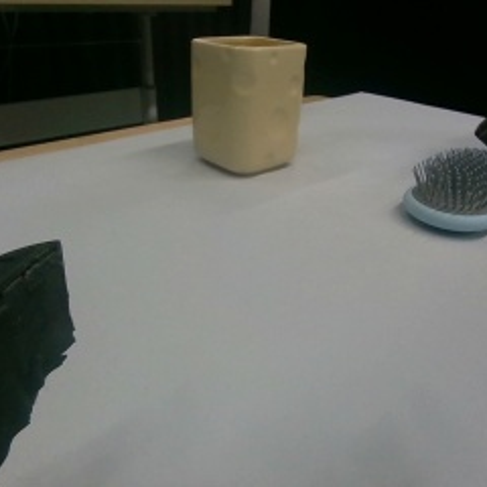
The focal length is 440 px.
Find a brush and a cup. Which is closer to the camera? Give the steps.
Brush: pixel (465, 195), depth ~ 32.5 cm
Cup: pixel (248, 65), depth ~ 35.9 cm
Comparison: 32.5 < 35.9
Answer: brush
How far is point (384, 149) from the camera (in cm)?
49.8
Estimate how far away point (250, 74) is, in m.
0.36
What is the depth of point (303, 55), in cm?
38.8
